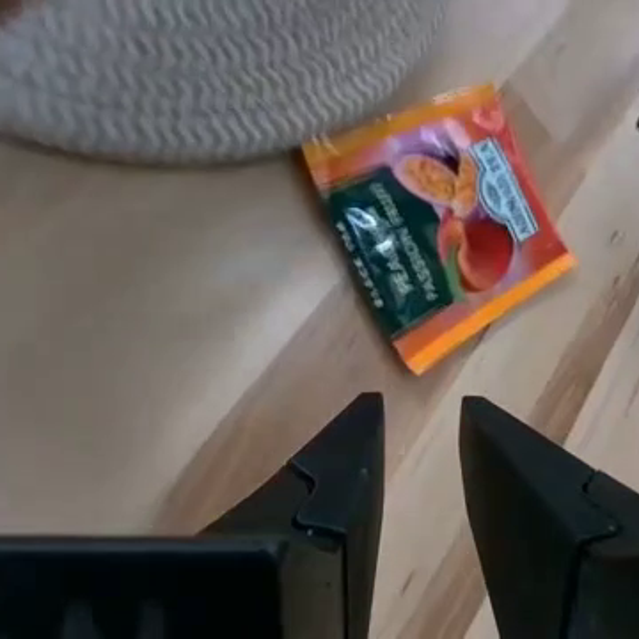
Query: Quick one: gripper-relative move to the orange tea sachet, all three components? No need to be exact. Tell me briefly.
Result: 0.00 metres right, 0.03 metres up and 0.06 metres forward in the hand's frame.
